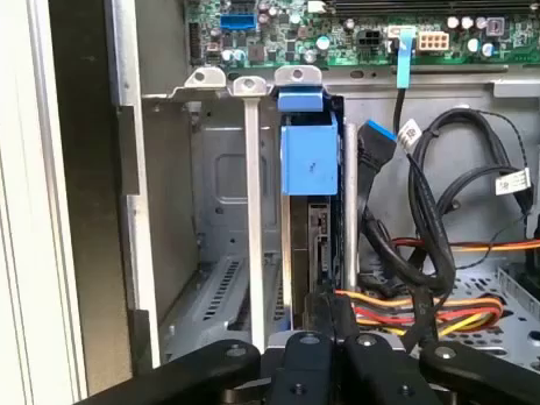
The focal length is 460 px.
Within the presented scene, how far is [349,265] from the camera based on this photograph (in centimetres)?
19.3

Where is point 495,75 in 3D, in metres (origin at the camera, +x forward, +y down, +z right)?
(0.306, -0.088, 0.156)

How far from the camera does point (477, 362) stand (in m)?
0.104

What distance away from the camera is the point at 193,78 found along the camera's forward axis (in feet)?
0.567

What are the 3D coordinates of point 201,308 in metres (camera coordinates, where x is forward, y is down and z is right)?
(0.257, 0.058, -0.037)

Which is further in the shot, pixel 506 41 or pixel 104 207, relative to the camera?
pixel 506 41

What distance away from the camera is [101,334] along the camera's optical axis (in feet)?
0.593

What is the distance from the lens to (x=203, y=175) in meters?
0.339

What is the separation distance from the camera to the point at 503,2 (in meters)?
0.282

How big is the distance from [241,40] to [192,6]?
0.131 ft

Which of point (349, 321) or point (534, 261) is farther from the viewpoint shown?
point (534, 261)

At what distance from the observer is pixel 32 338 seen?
385 mm

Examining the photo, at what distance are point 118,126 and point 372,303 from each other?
12.3 centimetres

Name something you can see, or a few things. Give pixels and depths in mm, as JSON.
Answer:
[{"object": "drive cage", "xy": [226, 282], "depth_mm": 295}, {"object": "blue-framed disk", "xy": [318, 235], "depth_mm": 187}]

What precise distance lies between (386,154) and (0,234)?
302mm

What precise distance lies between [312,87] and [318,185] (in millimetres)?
37

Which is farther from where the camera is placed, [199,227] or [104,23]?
[199,227]

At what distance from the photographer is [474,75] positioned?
30.8 cm
